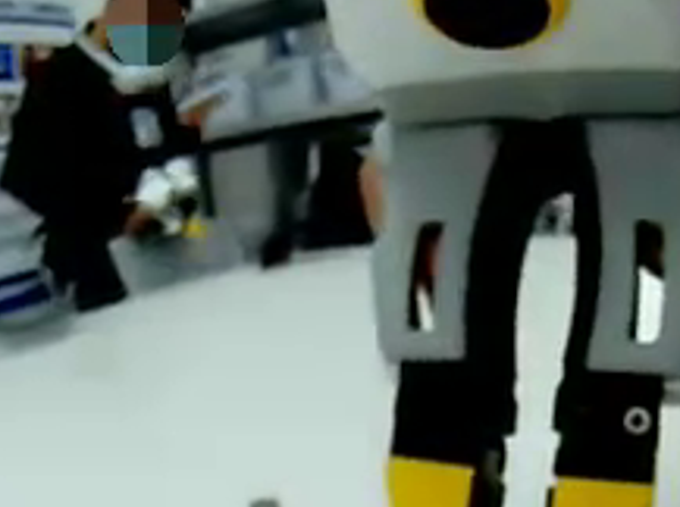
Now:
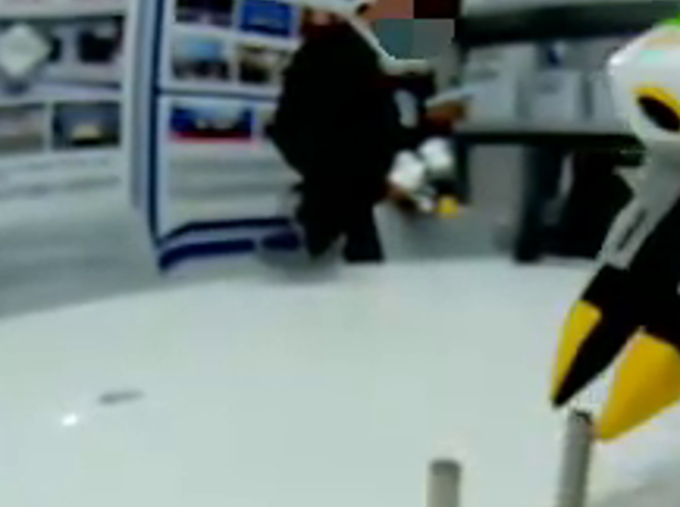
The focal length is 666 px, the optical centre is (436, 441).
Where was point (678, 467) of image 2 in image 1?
hidden
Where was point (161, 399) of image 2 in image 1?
out of view
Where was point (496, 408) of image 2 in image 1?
[217, 470]
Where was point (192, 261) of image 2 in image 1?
out of view
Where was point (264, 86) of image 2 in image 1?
out of view
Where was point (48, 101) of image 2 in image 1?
out of view
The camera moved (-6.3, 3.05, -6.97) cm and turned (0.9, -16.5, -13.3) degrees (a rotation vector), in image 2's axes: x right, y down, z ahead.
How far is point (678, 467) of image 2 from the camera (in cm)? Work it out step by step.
In image 1: hidden, so can't triangulate
Depth by eye ~ 39.4 cm
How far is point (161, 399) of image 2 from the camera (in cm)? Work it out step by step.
In image 1: out of view, so can't triangulate
Depth by eye ~ 48.8 cm
